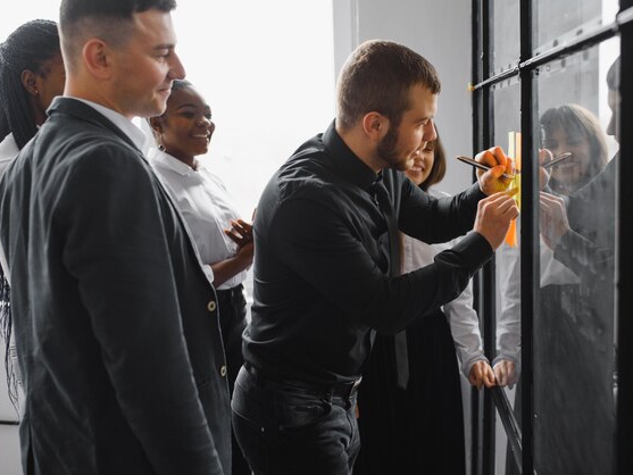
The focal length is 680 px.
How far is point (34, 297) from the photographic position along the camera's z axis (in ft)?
2.70

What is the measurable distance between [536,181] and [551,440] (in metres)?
0.40

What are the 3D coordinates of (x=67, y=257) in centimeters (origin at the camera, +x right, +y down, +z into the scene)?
(-29, 2, 77)

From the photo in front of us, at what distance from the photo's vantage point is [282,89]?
95.0 inches

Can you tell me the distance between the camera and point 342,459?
125cm

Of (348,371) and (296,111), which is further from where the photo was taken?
(296,111)

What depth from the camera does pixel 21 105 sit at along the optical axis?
1346 millimetres

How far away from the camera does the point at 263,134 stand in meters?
2.44

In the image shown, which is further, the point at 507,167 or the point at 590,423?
the point at 507,167

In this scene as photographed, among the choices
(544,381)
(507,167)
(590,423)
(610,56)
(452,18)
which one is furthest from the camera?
(452,18)

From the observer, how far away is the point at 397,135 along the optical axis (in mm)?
1203

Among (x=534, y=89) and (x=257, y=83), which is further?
(x=257, y=83)

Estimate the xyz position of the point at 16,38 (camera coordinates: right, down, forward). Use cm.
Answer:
(-59, -39, 132)

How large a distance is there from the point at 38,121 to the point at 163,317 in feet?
2.49

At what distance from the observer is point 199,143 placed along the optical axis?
187cm

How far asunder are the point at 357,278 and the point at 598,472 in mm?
444

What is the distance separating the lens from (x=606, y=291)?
2.49 feet

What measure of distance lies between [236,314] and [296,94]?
946 mm

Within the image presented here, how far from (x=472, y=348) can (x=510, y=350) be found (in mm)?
302

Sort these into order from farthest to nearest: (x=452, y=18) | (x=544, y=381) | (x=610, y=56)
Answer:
(x=452, y=18), (x=544, y=381), (x=610, y=56)

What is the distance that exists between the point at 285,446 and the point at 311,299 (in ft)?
0.90

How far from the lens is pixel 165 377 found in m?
0.80

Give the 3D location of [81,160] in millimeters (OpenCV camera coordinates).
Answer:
(-268, -87, 768)
